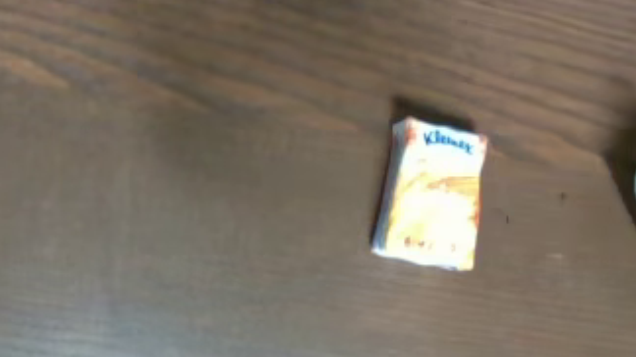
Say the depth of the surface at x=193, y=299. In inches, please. I'd say 13.2 in.
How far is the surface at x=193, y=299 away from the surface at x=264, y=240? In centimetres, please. It's about 5.0 cm.
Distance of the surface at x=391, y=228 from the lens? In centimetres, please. The surface at x=391, y=228 sits about 33.5 cm away.
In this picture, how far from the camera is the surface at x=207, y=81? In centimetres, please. Maybe 35.4 cm.
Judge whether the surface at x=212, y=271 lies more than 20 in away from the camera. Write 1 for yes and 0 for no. 0
